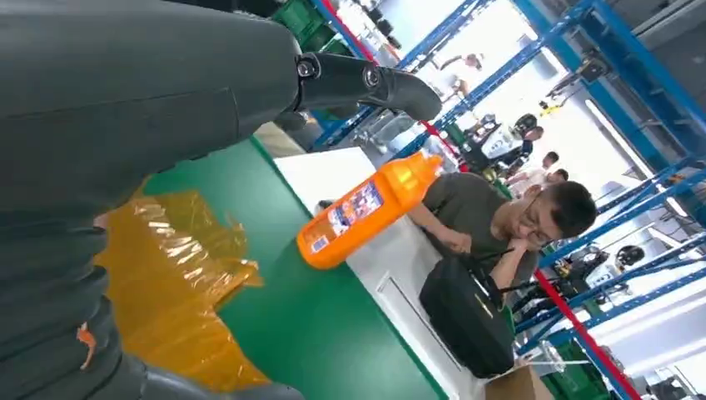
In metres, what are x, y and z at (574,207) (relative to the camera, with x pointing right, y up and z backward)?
(0.641, -0.017, -1.043)

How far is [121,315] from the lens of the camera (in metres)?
0.340

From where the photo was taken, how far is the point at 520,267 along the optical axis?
44.61 inches

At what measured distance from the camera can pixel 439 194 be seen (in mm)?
1337

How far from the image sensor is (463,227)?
4.192ft

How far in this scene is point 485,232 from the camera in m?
1.252

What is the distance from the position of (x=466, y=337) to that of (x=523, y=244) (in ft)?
1.440

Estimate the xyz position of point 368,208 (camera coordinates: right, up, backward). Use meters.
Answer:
(0.017, -0.011, -0.568)

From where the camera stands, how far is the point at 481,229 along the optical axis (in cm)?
125.9

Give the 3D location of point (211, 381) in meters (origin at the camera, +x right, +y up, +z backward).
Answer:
(-0.151, -0.185, -0.364)

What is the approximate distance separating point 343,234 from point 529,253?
81.8cm

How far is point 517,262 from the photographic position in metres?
1.093

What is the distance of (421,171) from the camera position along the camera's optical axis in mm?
538

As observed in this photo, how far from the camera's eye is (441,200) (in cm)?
133.2
